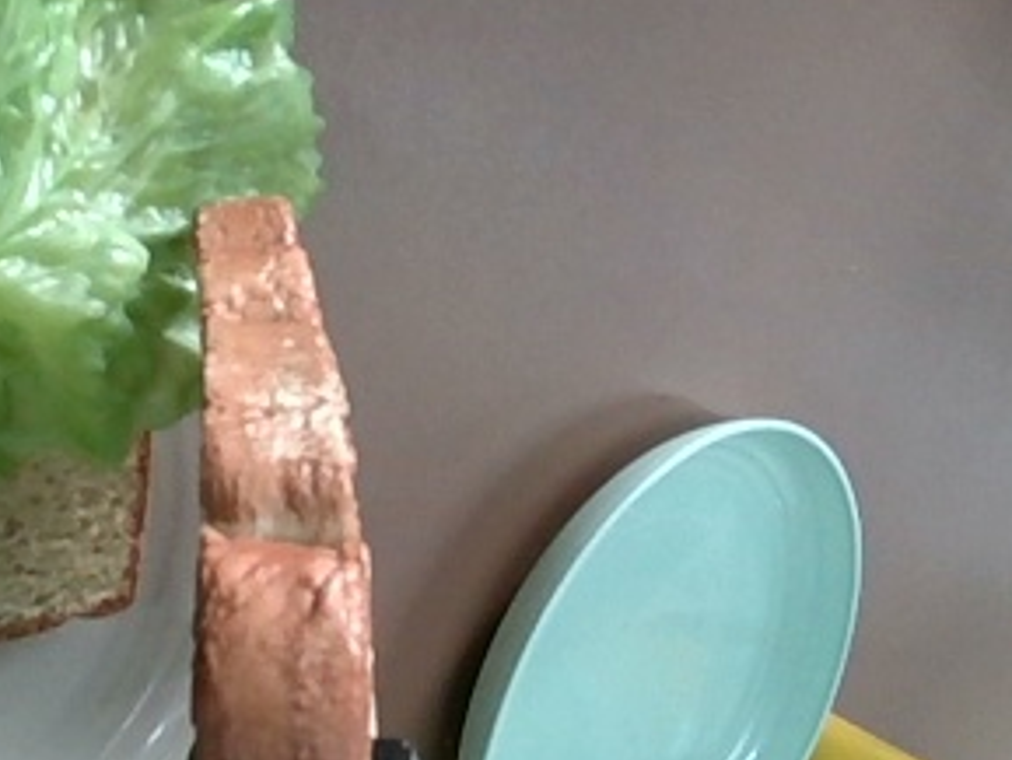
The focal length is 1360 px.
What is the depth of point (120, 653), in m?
0.310
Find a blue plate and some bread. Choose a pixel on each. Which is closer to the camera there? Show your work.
Blue plate: pixel (663, 667), depth ≈ 47.4 cm
Bread: pixel (281, 674), depth ≈ 13.1 cm
Compare the depths: 13.1 < 47.4
Closer to the camera: bread
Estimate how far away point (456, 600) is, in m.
0.398
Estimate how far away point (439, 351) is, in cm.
36.5
